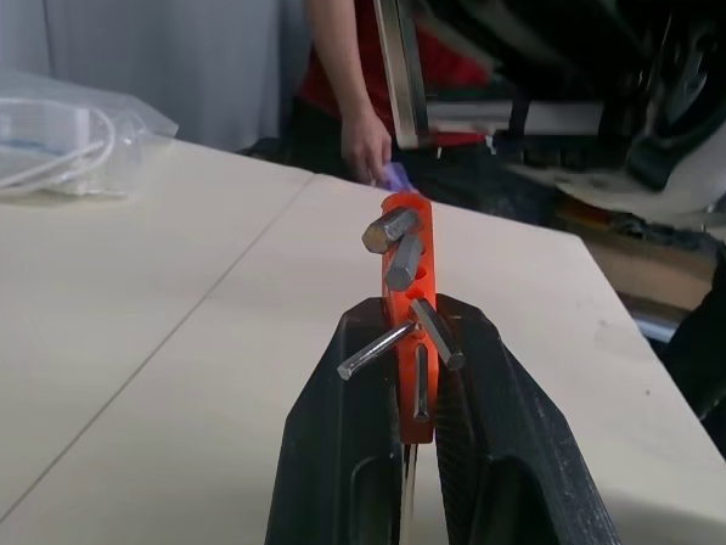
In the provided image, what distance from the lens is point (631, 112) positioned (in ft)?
0.373

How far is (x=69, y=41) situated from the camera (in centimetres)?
91.2

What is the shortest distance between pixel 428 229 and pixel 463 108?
0.055 m

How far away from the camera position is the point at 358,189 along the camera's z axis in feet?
2.382

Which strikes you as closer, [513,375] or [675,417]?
[513,375]

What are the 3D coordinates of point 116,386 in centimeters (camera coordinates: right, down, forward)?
(-14.1, 6.5, 27.2)

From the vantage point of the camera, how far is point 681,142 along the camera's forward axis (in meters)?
0.118

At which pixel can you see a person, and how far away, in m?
(344, 89), 0.785 m

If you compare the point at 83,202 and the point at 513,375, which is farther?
the point at 83,202

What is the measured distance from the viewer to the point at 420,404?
77mm

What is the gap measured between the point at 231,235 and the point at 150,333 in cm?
16.9

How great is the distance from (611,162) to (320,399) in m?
0.095

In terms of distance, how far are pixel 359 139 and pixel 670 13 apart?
0.699m

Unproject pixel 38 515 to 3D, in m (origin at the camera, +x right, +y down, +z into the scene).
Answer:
(-0.138, 0.103, 0.201)

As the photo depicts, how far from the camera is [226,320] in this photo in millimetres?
347

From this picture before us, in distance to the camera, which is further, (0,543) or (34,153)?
(34,153)

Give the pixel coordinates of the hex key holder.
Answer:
(406, 298)

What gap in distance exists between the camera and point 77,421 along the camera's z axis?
0.807 feet

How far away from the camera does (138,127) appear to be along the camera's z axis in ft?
1.632
